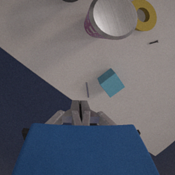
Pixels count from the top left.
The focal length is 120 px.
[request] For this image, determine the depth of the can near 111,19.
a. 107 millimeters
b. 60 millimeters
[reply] a
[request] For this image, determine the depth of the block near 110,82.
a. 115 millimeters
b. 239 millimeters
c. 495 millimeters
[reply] b
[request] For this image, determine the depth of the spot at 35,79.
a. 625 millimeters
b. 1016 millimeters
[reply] b
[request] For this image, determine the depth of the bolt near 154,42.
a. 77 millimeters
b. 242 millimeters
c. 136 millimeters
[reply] b
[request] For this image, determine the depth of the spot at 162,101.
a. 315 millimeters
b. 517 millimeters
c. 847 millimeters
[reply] a
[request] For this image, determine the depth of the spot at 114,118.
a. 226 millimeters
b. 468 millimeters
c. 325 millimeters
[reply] c
